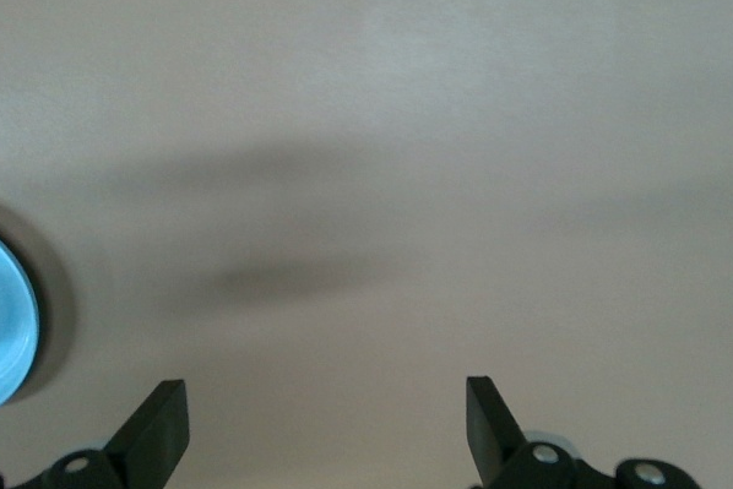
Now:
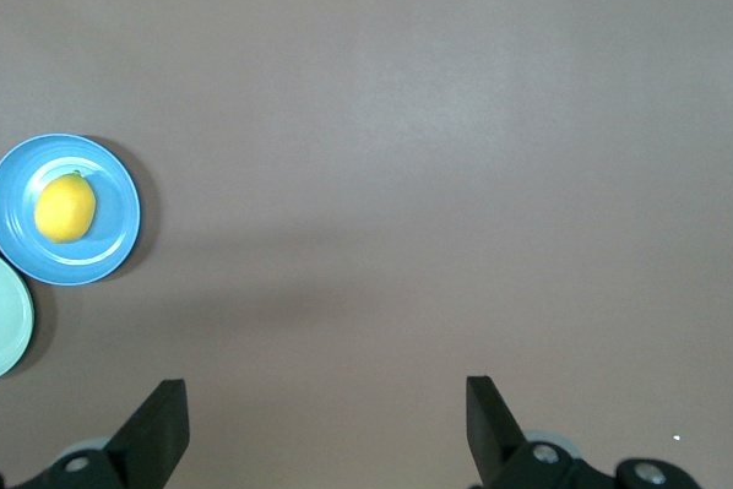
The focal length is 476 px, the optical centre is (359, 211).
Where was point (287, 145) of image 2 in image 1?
[259, 186]
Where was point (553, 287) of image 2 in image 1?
[674, 366]
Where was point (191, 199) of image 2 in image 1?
[118, 278]
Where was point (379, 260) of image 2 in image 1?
[415, 348]
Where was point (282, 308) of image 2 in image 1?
[275, 423]
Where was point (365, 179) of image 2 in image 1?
[388, 231]
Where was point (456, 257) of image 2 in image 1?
[531, 336]
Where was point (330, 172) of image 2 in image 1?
[331, 223]
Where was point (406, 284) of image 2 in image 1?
[457, 379]
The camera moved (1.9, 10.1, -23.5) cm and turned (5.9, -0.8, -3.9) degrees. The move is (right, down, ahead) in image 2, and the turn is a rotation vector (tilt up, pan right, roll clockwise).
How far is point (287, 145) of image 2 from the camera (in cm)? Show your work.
In image 1: (259, 186)
Lens distortion: small
With the camera's turn undone = (259, 186) rotated by (-5.9, 0.8, 3.9) degrees = (266, 229)
Parallax in y = 229 - 145 = 84 px
Pixels from centre = 229 - 211 = 18 px
Depth = (focal length * move down - pixels from centre * move ahead) / parallax = (476 * 10.1 - 18 * (-23.5)) / 84 = (4807.6 - (-423)) / 84 = 5230.6 / 84 = 62.3 cm
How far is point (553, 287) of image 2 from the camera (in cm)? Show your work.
In image 1: (674, 366)
Lens distortion: small
With the camera's turn undone = (674, 366) rotated by (-5.9, 0.8, 3.9) degrees = (684, 447)
Parallax in y = 447 - 287 = 160 px
Pixels from centre = 447 - 211 = 236 px
Depth = (focal length * move down - pixels from centre * move ahead) / parallax = (476 * 10.1 - 236 * (-23.5)) / 160 = (4807.6 - (-5546)) / 160 = 10353.6 / 160 = 64.7 cm
